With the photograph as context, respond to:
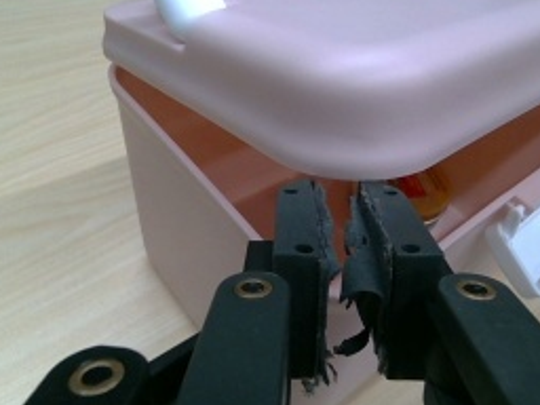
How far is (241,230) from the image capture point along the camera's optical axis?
0.135 metres

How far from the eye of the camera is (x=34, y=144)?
0.349 meters

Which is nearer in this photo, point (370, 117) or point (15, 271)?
point (370, 117)

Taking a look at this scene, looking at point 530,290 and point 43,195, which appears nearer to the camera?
point 530,290

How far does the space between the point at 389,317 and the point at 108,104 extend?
0.366 meters

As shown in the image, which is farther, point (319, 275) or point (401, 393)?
point (401, 393)

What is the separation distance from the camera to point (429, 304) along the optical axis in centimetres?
7.4

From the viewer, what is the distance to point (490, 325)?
0.061 m

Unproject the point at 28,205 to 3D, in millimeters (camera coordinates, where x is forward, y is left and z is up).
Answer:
(307, 157, -2)

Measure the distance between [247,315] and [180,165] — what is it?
0.109 meters

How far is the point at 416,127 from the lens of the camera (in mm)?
96

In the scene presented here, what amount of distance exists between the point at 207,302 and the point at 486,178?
0.686ft

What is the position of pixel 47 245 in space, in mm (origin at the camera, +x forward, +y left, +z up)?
(287, 135, -26)

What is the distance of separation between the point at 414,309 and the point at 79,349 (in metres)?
0.215

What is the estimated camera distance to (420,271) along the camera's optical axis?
0.075 meters

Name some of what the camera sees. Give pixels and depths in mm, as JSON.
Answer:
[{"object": "pink lid", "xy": [399, 51], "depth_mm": 94}]

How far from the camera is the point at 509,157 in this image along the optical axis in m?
0.285

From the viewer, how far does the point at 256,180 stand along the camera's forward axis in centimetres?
31.9
